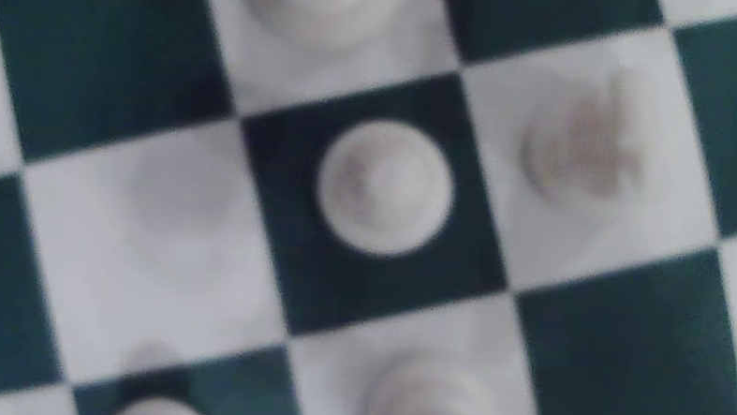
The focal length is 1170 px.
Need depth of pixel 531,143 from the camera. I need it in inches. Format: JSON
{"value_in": 7.3}
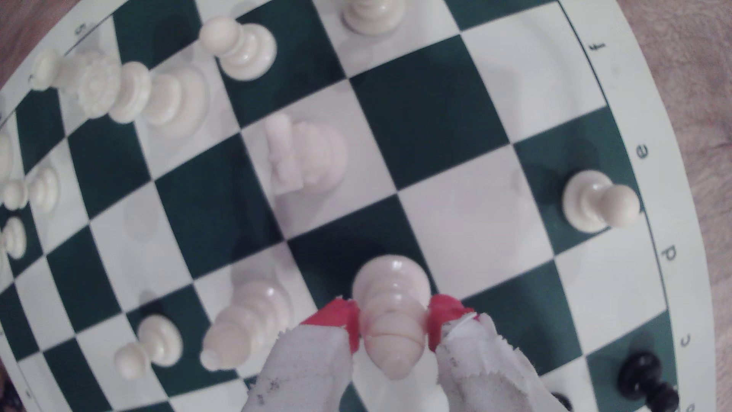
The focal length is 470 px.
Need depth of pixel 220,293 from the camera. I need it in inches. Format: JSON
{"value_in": 5.7}
